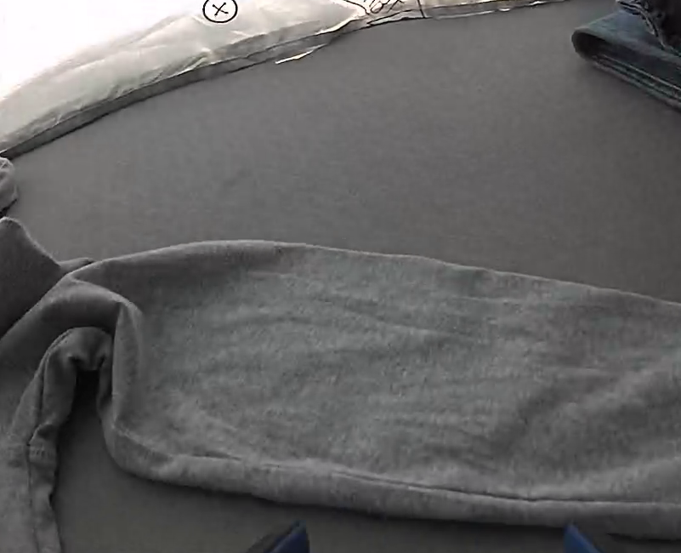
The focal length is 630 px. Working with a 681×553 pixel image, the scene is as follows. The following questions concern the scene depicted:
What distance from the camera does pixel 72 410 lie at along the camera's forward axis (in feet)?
0.85

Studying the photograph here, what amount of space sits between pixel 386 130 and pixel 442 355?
19.5cm

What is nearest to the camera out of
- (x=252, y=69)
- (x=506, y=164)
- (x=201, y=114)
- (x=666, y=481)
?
(x=666, y=481)

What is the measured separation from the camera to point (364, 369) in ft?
0.81

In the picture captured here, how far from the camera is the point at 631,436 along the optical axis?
20.2cm

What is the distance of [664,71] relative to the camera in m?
0.38

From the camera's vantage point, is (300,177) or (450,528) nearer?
(450,528)

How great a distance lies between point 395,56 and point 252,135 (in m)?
0.14

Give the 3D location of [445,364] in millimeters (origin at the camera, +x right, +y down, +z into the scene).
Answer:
(41, 34, 242)

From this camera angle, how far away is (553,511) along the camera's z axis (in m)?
0.18

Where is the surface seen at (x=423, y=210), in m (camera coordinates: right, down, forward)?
(0.042, -0.034, 0.324)

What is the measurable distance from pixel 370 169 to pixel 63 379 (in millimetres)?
202

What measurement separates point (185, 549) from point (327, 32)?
44.4 cm

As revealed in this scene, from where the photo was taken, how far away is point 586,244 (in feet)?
0.94

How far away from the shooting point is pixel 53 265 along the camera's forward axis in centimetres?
29.4

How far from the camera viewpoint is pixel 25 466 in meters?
0.23

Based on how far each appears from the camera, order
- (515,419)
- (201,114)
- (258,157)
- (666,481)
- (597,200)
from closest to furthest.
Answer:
1. (666,481)
2. (515,419)
3. (597,200)
4. (258,157)
5. (201,114)

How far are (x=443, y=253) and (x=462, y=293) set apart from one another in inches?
1.36

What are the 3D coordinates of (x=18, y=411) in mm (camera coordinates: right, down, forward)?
(-140, 51, 243)

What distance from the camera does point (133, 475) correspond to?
9.10 inches

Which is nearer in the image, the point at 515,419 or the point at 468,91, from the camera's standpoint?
the point at 515,419

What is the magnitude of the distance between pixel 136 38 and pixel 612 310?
17.92 inches

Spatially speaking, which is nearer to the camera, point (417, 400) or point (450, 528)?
point (450, 528)
